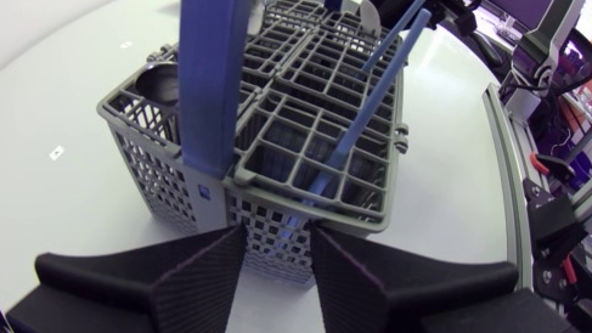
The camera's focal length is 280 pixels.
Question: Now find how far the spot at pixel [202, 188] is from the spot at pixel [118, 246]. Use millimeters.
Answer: 128

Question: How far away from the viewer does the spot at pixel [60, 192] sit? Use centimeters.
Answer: 19

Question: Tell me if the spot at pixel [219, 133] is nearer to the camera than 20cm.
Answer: yes

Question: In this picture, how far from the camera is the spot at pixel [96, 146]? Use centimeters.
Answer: 23

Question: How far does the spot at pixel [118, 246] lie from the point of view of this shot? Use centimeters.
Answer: 18

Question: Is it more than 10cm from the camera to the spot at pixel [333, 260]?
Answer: no

